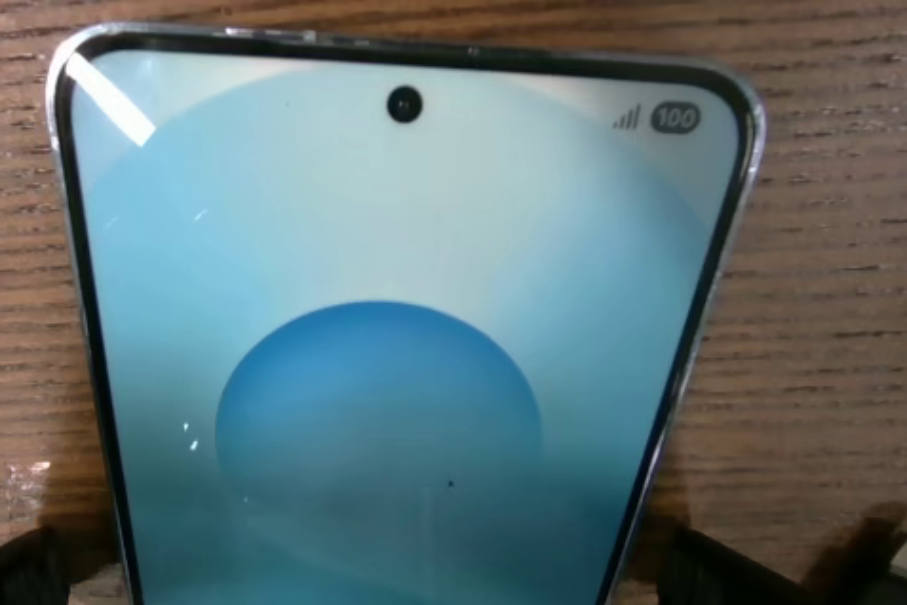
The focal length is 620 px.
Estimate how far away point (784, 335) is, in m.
0.081
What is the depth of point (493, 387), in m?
0.076
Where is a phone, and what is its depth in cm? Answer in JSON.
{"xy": [400, 229], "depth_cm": 6.6}
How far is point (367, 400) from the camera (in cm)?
7.7
